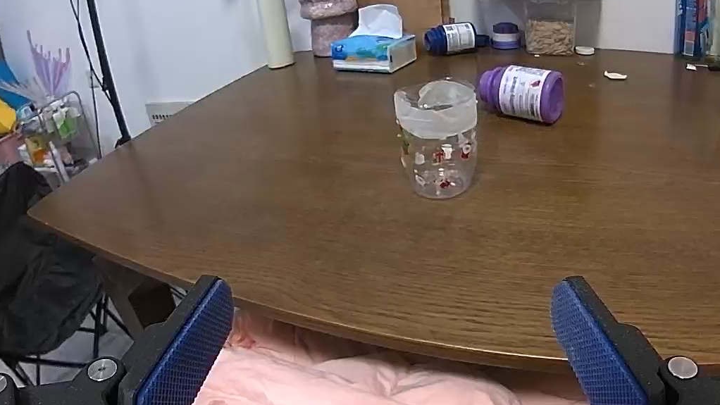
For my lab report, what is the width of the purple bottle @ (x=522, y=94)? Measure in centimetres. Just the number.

6.4

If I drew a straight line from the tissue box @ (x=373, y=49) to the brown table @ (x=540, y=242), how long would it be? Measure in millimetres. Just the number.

545

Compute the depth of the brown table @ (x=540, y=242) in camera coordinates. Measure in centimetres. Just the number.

31.4

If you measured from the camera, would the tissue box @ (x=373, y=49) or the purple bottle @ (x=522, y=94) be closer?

purple bottle

